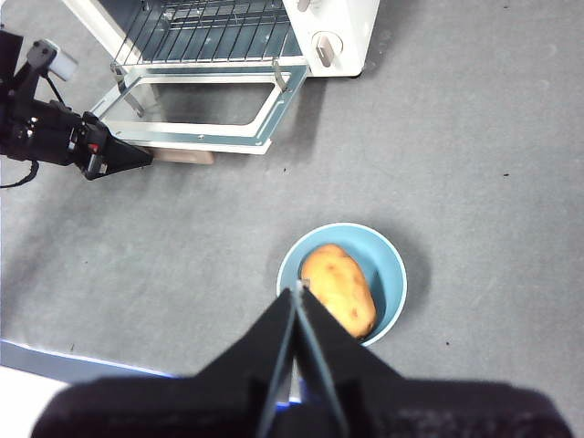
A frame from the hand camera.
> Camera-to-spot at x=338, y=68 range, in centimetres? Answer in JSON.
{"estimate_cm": 50.7}
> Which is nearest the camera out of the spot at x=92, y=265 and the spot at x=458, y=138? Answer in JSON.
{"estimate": "spot at x=458, y=138"}
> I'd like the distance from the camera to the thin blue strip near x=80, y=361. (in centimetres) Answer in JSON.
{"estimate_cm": 48.5}
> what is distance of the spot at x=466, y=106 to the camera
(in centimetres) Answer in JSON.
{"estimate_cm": 48.1}
